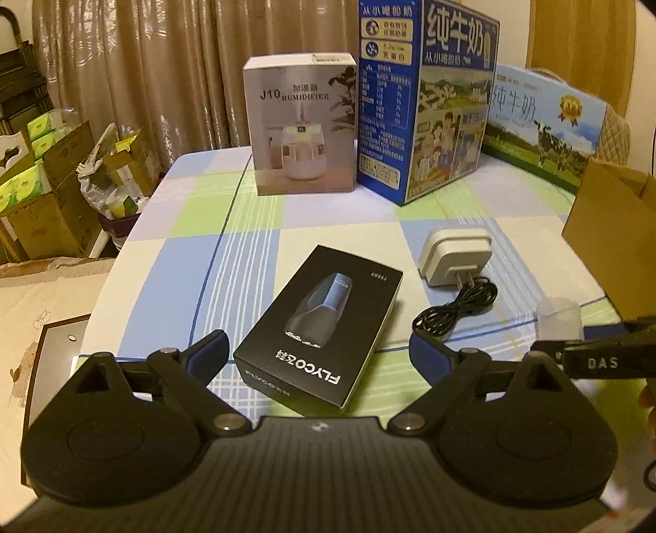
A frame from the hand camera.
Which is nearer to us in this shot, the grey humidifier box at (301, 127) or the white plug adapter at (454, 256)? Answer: The white plug adapter
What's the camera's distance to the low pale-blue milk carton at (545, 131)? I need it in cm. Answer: Approximately 42.6 centimeters
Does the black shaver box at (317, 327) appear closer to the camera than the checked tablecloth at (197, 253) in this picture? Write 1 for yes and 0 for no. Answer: 1
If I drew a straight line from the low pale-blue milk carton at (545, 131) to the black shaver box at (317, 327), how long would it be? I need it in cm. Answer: Approximately 56.2 centimeters
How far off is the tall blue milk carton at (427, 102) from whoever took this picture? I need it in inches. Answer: Approximately 12.2 inches
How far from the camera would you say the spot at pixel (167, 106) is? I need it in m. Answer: Approximately 1.182 meters
